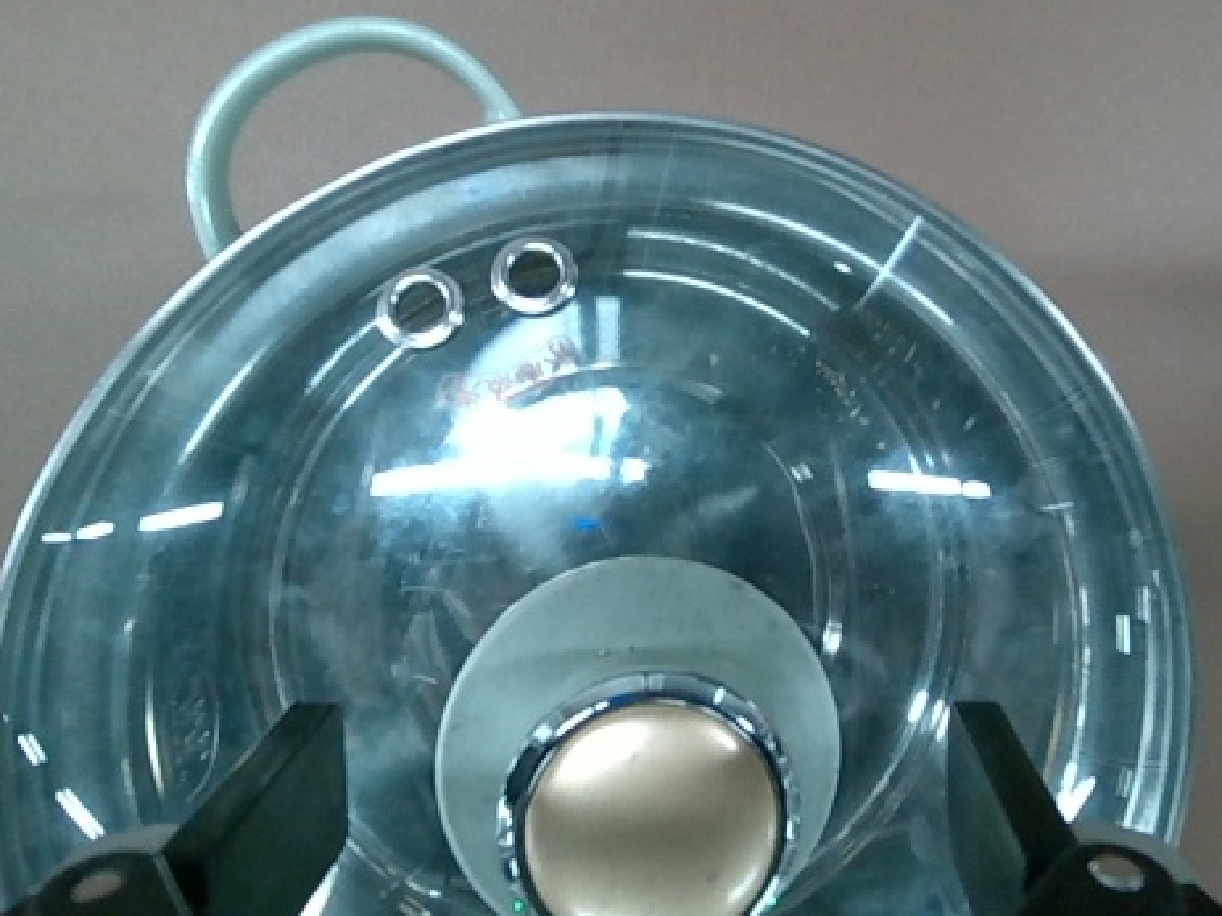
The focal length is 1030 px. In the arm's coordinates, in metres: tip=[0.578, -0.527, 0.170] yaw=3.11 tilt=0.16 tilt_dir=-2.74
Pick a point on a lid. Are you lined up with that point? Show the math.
Lid: pixel (603, 568)
Where the gripper would land: (648, 725)
Gap right in the image ≈ -0.007 m
Gap up in the image ≈ 0.023 m
Image right, in the arm's axes = (cos(yaw), sin(yaw)) = (cos(3.11), sin(3.11)) = (-1.000, 0.032)
Image up, in the arm's axes = (-sin(yaw), cos(yaw)) = (-0.032, -1.000)
Move = gap right × image right + gap up × image up = -0.007 × (-1.000, 0.032) + 0.023 × (-0.032, -1.000) = (0.006, -0.023) m
New position = tip + move = (0.578, -0.527) + (0.006, -0.023) = (0.584, -0.550) m
Length of the move = √(0.006² + (-0.023)²) = 0.024 m
Lined up (within 0.02 m)? 0.024 ≥ 0.02, so no
